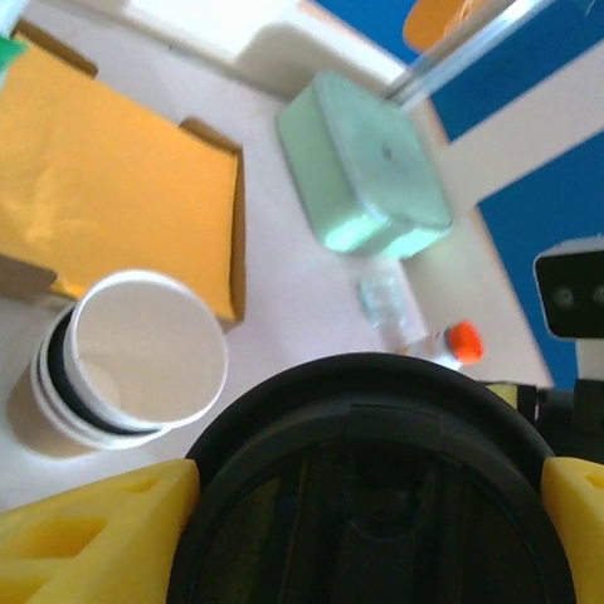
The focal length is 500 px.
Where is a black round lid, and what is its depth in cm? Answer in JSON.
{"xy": [366, 477], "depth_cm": 8.1}
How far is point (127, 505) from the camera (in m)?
0.073
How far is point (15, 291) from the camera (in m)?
0.332
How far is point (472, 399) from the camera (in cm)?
9.6
